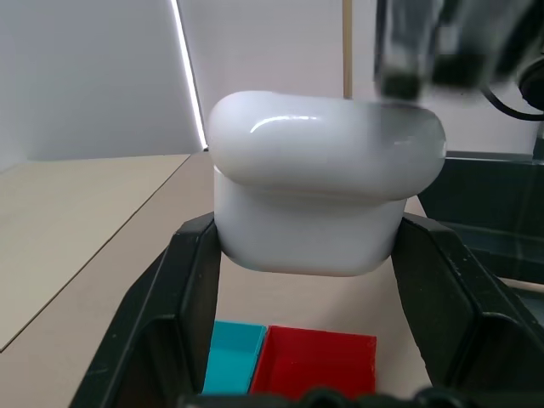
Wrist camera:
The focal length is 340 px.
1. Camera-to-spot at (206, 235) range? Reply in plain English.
Seen from the camera, the spot at (206, 235) lies at a depth of 8.4 centimeters.
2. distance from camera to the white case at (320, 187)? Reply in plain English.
The white case at (320, 187) appears at a camera distance of 7.2 centimeters.
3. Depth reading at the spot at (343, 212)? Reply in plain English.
Looking through the camera, the spot at (343, 212) is about 8.0 centimeters away.
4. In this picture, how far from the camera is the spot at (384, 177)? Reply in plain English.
In this image, the depth of the spot at (384, 177) is roughly 6.8 centimeters.
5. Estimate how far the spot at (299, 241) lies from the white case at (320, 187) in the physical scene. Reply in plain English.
From the white case at (320, 187) to the spot at (299, 241) it is 1.9 centimeters.
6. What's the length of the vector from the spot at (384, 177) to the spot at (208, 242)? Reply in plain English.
The Euclidean distance from the spot at (384, 177) to the spot at (208, 242) measures 4.5 centimeters.
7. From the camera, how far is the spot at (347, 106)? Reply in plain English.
Seen from the camera, the spot at (347, 106) lies at a depth of 6.9 centimeters.
